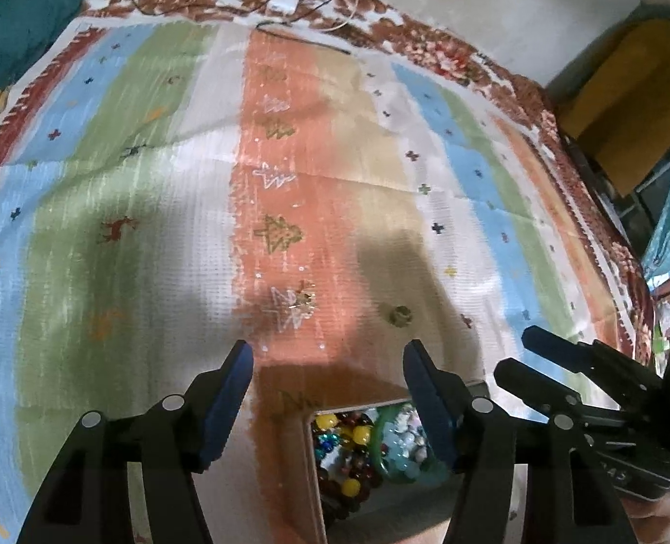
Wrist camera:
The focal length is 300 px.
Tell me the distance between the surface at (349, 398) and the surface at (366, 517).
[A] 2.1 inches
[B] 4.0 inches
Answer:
[B] 4.0 inches
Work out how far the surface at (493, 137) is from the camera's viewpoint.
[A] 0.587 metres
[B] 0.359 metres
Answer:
[A] 0.587 metres
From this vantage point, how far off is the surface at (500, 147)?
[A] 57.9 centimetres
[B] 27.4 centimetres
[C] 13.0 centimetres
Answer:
[A] 57.9 centimetres
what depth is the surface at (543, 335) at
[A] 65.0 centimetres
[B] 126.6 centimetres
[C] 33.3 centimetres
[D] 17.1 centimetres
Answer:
[D] 17.1 centimetres
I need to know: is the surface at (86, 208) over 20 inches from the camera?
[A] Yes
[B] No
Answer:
[B] No
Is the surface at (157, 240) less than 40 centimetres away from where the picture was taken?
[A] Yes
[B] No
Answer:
[A] Yes
